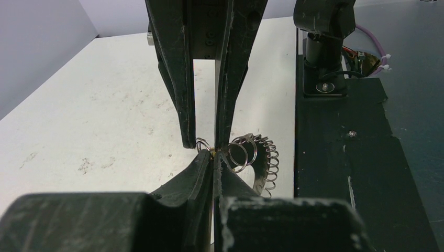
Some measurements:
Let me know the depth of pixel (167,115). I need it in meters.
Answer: It's about 0.443 m away.
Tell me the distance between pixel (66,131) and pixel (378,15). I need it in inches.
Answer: Roughly 29.9 in in a straight line.
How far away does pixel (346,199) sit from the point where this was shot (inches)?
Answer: Close to 10.6 in.
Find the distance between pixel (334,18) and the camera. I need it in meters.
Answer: About 0.338 m from the camera.
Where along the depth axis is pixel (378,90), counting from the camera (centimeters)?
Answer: Estimated at 37.4 cm.
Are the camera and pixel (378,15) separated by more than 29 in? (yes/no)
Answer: No
